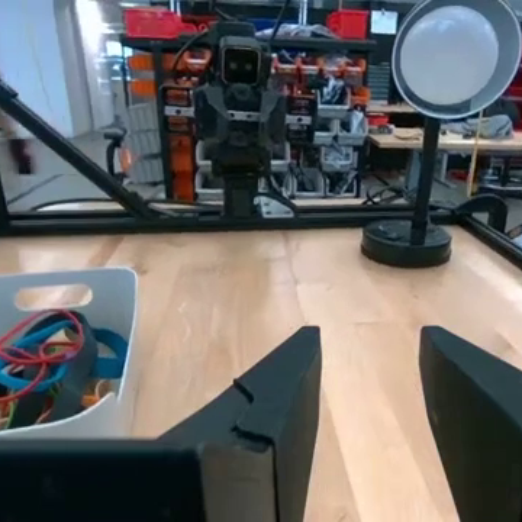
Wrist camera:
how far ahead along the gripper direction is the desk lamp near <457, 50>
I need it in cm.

40.4

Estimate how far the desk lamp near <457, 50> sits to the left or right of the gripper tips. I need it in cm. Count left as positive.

-11.9

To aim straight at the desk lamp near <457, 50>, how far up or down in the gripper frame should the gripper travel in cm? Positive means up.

8.9

